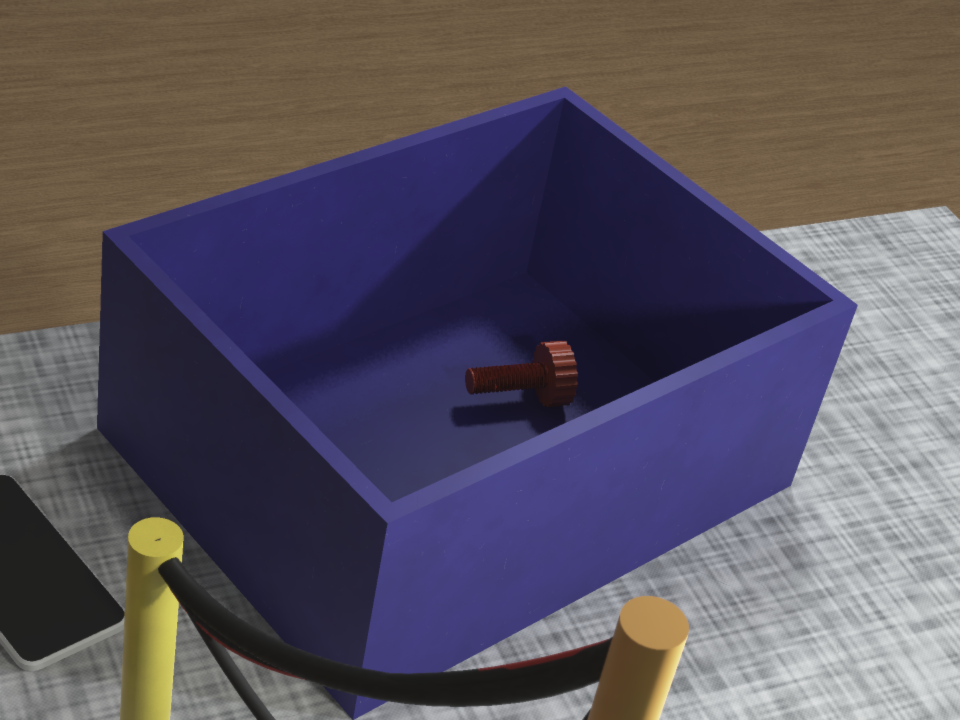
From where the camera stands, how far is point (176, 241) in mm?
1173

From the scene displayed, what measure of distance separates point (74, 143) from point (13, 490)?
5.206 feet

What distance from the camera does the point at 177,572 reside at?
86.4cm

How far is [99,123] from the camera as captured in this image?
2.73 meters

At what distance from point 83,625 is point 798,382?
1.628 feet

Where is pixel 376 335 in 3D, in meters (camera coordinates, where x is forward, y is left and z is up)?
(1.369, 0.079, 0.019)

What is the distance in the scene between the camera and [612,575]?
120.9 centimetres

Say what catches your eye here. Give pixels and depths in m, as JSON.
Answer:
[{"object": "bolt", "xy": [537, 375], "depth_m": 1.317}]

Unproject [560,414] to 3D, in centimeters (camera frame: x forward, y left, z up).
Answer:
(133.3, -6.0, -4.0)

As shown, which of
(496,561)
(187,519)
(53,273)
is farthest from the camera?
(53,273)

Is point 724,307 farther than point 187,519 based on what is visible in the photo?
Yes

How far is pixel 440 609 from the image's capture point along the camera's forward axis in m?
1.08

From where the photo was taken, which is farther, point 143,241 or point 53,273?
point 53,273

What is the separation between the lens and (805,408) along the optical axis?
125.3 centimetres

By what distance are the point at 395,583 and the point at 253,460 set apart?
0.405ft

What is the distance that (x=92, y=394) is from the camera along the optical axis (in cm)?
127.4

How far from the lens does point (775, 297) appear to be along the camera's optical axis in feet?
4.10

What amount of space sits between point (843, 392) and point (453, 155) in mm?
365
